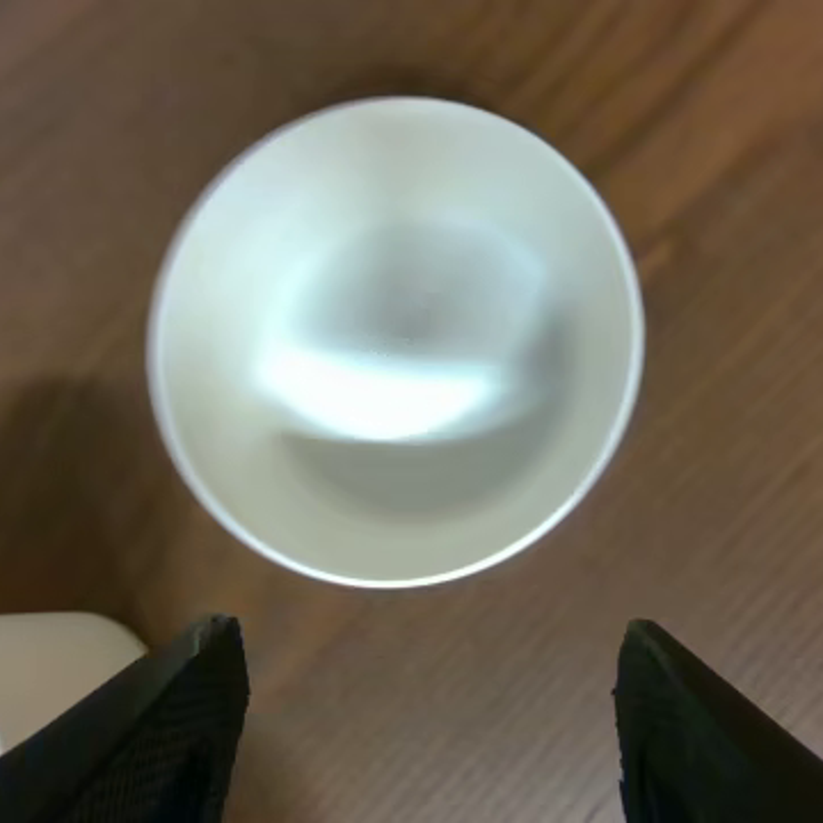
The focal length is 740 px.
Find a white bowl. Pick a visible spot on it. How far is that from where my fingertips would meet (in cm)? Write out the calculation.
Where the fingertips would meet: at (419, 681), depth: about 9.5 cm
White bowl: at (398, 330), depth: about 22.3 cm
Ahead = object depth - fingertip depth = 22.3 - 9.5 = 12.8 cm
Right of the fingertips: about -0.6 cm
Down from the fingertips: about -5.8 cm
Total distance = sqrt(ahead^2 + right^2 + down^2) = sqrt(12.8^2 + (-0.6)^2 + (-5.8)^2) = 14.1 cm
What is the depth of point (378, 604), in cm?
21.6
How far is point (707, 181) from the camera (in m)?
0.215
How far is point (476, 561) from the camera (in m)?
0.193
